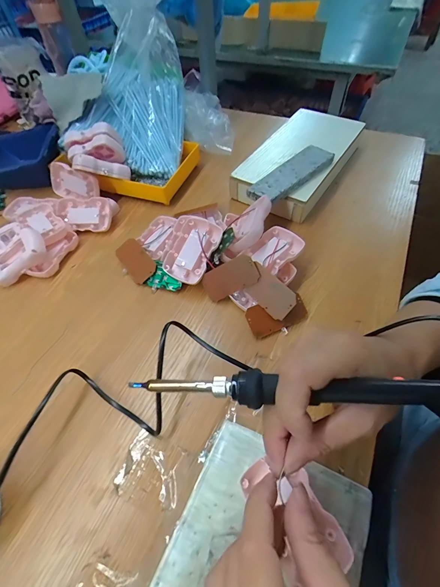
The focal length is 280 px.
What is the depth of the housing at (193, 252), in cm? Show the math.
Opposite edges: (205, 218), (175, 279)
Real size ≈ 9.0 cm
Size in the image = √((205 − 175)² + (279 − 218)²) = 68 px
Depth = focal length × real size / size in the image = 280 × 9.0 / 68 = 37.1 cm
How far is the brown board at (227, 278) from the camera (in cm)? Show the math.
Opposite edges: (205, 291), (255, 264)
Real size ≈ 7.1 cm
Size in the image = √((255 − 205)² + (291 − 264)²) = 57 px
Depth = focal length × real size / size in the image = 280 × 7.1 / 57 = 34.9 cm
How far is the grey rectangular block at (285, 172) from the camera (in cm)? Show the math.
Opposite edges: (255, 200), (327, 151)
Real size ≈ 13.3 cm
Size in the image = √((327 − 255)² + (200 − 151)²) = 87 px
Depth = focal length × real size / size in the image = 280 × 13.3 / 87 = 42.8 cm
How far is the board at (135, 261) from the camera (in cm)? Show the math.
Opposite edges: (122, 243), (149, 278)
Real size ≈ 6.1 cm
Size in the image = √((149 − 122)² + (278 − 243)²) = 44 px
Depth = focal length × real size / size in the image = 280 × 6.1 / 44 = 38.8 cm
